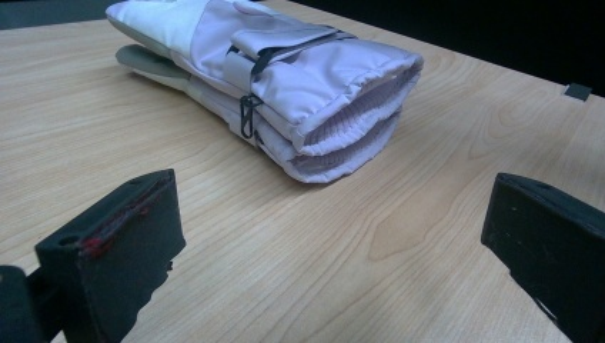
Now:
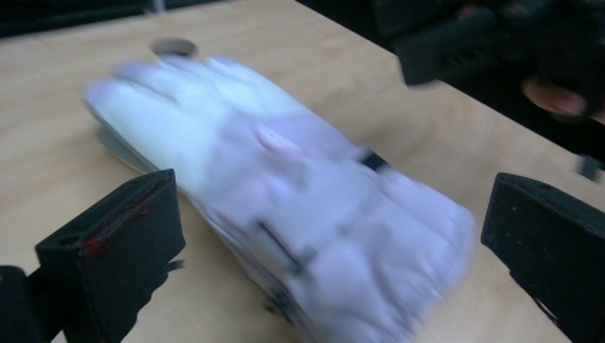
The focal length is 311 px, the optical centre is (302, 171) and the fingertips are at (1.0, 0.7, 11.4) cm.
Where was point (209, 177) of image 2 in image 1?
[196, 35]
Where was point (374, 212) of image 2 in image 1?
[329, 44]
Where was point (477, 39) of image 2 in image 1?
out of view
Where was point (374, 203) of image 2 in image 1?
[330, 41]
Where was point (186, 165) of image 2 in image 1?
[180, 32]
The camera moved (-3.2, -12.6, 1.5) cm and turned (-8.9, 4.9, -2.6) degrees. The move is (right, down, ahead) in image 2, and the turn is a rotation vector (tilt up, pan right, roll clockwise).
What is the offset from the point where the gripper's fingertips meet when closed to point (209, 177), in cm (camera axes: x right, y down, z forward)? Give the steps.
In image 1: (196, 35)
Lens distortion: small
Corrected for the turn = (196, 35) rotated by (8.9, -4.9, 2.6) degrees = (162, -40)
Shift in y = -40 - 177 = -217 px
Pixels from centre = -40 - 171 = -211 px
Depth = (focal length · move down - pixels from centre · move ahead) / shift = (311 · (-12.6) - (-211) · 1.5) / (-217) = (-3918.6 - (-316.5)) / (-217) = -3602.1 / (-217) = 16.6 cm
Right of the camera = (x - centre x) · depth / focal length = (209 - 302) · 16.6 / 311 = -5.0 cm
Down from the camera = (y - centre y) · depth / focal length = (177 - 171) · 16.6 / 311 = 0.3 cm
From the fingertips = (right, down, depth) - fingertips = (-5.0, 0.3, 16.6) - (1.0, 0.7, 11.4) = (-6.0, -0.4, 5.2) cm
Would the fingertips close on that exact spot? no
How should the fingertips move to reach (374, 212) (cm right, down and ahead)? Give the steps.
In image 1: (329, 44)
Lens distortion: small
Corrected for the turn = (329, 44) rotated by (8.9, -4.9, 2.6) degrees = (311, -15)
Shift in y = -15 - 212 = -227 px
Pixels from centre = -15 - 171 = -186 px
Depth = (focal length · move down - pixels from centre · move ahead) / shift = (311 · (-12.6) - (-186) · 1.5) / (-227) = (-3918.6 - (-279)) / (-227) = -3639.6 / (-227) = 16.0 cm
Right of the camera = (x - centre x) · depth / focal length = (374 - 302) · 16.0 / 311 = 3.7 cm
Down from the camera = (y - centre y) · depth / focal length = (212 - 171) · 16.0 / 311 = 2.1 cm
From the fingertips = (right, down, depth) - fingertips = (3.7, 2.1, 16.0) - (1.0, 0.7, 11.4) = (2.7, 1.4, 4.6) cm
Would the fingertips close on that exact spot? no
